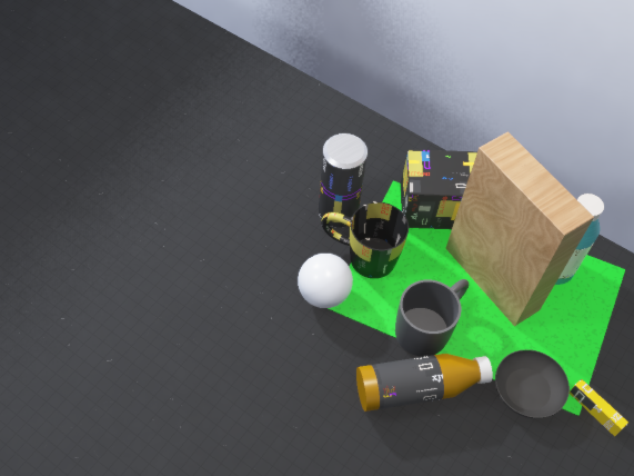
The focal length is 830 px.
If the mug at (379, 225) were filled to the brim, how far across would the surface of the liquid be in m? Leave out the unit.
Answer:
0.067
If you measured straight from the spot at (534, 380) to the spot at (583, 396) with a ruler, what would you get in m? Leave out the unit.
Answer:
0.056
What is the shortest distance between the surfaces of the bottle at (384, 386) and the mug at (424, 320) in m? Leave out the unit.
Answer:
0.010
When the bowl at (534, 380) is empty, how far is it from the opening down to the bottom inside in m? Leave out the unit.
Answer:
0.018
